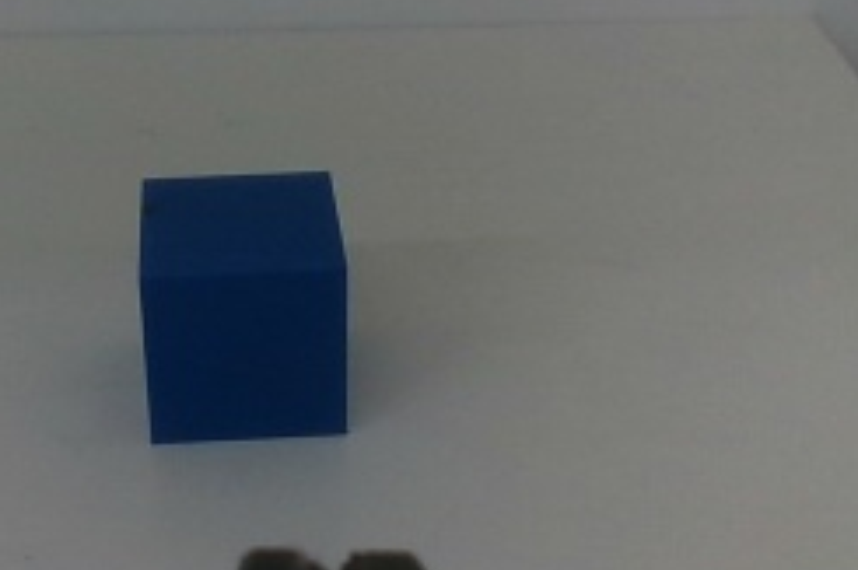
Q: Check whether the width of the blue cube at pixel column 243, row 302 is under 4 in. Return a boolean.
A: true
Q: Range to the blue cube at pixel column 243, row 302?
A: around 15.0 in
